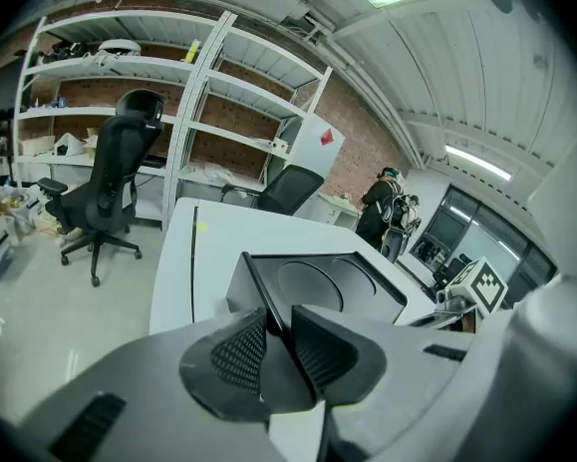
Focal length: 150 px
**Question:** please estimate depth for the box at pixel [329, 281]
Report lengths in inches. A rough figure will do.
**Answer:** Around 7 in.

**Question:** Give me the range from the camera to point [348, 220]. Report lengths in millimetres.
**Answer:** Around 2650 mm.

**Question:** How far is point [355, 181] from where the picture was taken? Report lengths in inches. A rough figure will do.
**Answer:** Around 116 in.

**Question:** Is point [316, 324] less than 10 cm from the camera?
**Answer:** Yes.

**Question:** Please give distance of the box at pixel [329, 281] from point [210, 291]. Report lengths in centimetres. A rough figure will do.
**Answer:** Around 16 cm.

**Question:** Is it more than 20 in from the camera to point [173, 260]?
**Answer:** No.

